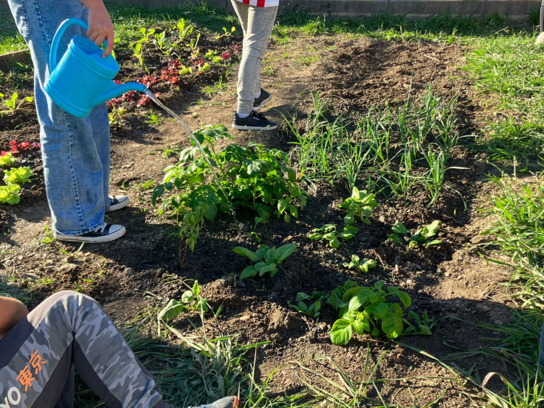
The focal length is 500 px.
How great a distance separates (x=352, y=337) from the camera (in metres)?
1.98

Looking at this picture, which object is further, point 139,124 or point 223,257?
point 139,124

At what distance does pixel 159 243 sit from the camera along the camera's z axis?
2536 millimetres

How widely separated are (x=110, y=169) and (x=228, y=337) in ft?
4.81

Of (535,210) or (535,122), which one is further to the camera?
(535,122)

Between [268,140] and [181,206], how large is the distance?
107 centimetres

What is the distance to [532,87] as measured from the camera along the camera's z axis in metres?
3.81

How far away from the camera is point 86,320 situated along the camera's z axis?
1.57m

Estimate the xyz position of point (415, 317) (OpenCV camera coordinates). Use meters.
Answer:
(0.59, 0.47, 2.05)

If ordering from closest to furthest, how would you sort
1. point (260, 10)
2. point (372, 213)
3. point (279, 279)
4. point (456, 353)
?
point (456, 353)
point (279, 279)
point (372, 213)
point (260, 10)

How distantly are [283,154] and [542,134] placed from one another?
1.84 metres

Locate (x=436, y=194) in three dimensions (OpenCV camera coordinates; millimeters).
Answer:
(917, -54, 2777)

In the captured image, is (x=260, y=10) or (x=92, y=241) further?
(x=260, y=10)

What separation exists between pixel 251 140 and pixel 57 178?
4.82 ft

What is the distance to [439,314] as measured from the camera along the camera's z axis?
2126 mm

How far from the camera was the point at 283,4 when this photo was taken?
6.31 metres

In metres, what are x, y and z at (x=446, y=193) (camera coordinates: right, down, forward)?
(1.02, -0.06, 2.91)

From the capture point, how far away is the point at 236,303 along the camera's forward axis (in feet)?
7.07

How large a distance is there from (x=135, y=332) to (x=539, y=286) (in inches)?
68.6

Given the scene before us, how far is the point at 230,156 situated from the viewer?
2.58 meters

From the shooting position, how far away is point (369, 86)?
4.20m

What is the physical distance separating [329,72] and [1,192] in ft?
9.57

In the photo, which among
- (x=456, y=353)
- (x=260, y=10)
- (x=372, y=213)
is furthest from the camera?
(x=260, y=10)
